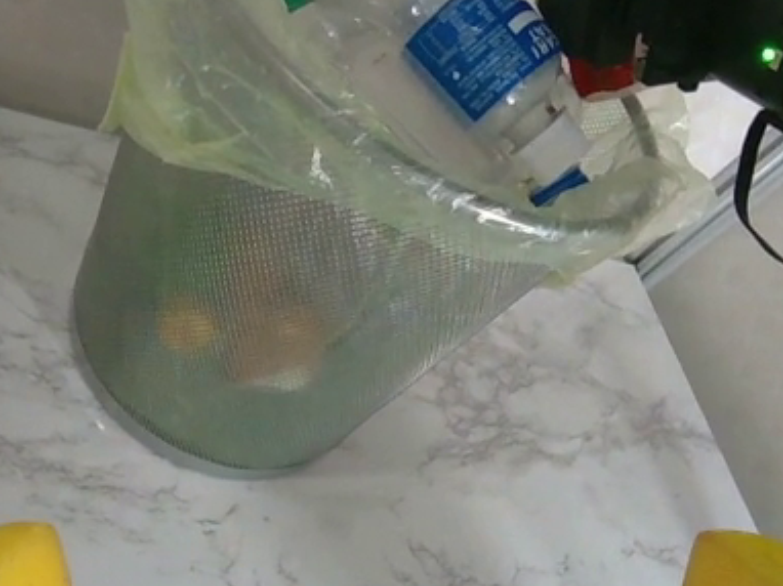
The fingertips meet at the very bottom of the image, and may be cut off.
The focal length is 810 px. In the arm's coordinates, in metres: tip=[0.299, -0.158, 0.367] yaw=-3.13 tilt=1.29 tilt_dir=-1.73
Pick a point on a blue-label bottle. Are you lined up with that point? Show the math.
Blue-label bottle: at (443, 25)
Going straight down, the gripper lands: below the image
Offset right in the image ≈ 0.064 m
Offset up in the image ≈ 0.281 m
Image right, in the arm's axes = (cos(yaw), sin(yaw)) = (cos(-3.13), sin(-3.13)) = (-1.000, -0.012)
Image up, in the arm's axes = (-sin(yaw), cos(yaw)) = (0.012, -1.000)
Move = offset right × image right + offset up × image up = 0.064 × (-1.000, -0.012) + 0.281 × (0.012, -1.000) = (-0.061, -0.282) m
Goal = tip + move = (0.299, -0.158) + (-0.061, -0.282) = (0.238, -0.440) m
Distance to move = √((-0.061)² + (-0.282)²) = 0.289 m
Lined up (within 0.02 m)? 0.289 ≥ 0.02, so no
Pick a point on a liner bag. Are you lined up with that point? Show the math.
Liner bag: at (197, 76)
Going straight down, the gripper lands: below the image
Offset right in the image ≈ -0.022 m
Offset up in the image ≈ 0.218 m
Image right, in the arm's axes = (cos(yaw), sin(yaw)) = (cos(-3.13), sin(-3.13)) = (-1.000, -0.012)
Image up, in the arm's axes = (-sin(yaw), cos(yaw)) = (0.012, -1.000)
Move = offset right × image right + offset up × image up = -0.022 × (-1.000, -0.012) + 0.218 × (0.012, -1.000) = (0.025, -0.218) m
Goal = tip + move = (0.299, -0.158) + (0.025, -0.218) = (0.324, -0.376) m
Distance to move = √(0.025² + (-0.218)²) = 0.219 m
Lined up (within 0.02 m)? 0.219 ≥ 0.02, so no
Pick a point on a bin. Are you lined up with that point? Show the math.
Bin: at (228, 343)
Going straight down, the gripper lands: below the image
Offset right in the image ≈ 0.045 m
Offset up in the image ≈ 0.214 m
Image right, in the arm's axes = (cos(yaw), sin(yaw)) = (cos(-3.13), sin(-3.13)) = (-1.000, -0.012)
Image up, in the arm's axes = (-sin(yaw), cos(yaw)) = (0.012, -1.000)
Move = offset right × image right + offset up × image up = 0.045 × (-1.000, -0.012) + 0.214 × (0.012, -1.000) = (-0.042, -0.215) m
Goal = tip + move = (0.299, -0.158) + (-0.042, -0.215) = (0.257, -0.373) m
Distance to move = √((-0.042)² + (-0.215)²) = 0.219 m
Lined up (within 0.02 m)? 0.219 ≥ 0.02, so no
